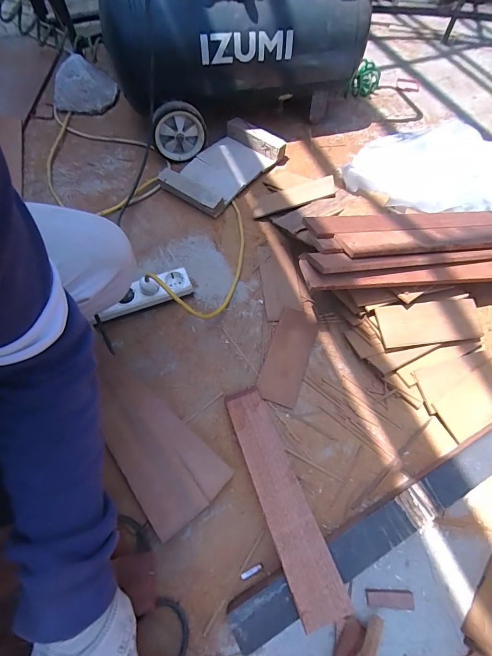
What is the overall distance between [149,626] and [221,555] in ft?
0.403

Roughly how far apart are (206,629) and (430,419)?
0.478 meters

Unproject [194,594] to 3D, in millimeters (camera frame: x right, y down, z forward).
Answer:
(-73, 378, 476)

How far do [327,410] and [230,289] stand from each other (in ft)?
1.045

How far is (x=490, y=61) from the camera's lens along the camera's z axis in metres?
1.299

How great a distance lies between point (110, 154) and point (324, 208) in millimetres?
624

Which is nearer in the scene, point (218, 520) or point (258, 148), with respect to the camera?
point (218, 520)

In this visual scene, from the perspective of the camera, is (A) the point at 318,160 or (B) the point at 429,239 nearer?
(B) the point at 429,239

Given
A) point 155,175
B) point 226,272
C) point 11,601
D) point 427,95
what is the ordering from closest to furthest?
1. point 11,601
2. point 226,272
3. point 155,175
4. point 427,95

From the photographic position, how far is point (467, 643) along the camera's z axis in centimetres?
45.3

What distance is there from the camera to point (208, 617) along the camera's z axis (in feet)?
1.523

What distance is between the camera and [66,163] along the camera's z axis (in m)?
0.914

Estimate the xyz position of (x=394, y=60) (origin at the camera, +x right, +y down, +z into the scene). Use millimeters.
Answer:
(572, -1029, 1288)

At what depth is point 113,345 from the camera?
0.650m

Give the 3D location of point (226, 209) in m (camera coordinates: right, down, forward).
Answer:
(-0.048, -0.294, 0.834)

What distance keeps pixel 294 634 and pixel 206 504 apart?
0.204 m

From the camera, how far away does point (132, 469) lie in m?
0.520

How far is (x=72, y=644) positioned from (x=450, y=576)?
1.676 feet

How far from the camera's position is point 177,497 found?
0.504m

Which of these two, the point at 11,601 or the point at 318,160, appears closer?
the point at 11,601

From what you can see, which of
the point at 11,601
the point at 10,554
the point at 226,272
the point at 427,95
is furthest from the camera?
the point at 427,95

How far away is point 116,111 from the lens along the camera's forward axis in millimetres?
1024

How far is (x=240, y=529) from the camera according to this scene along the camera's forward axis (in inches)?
20.43
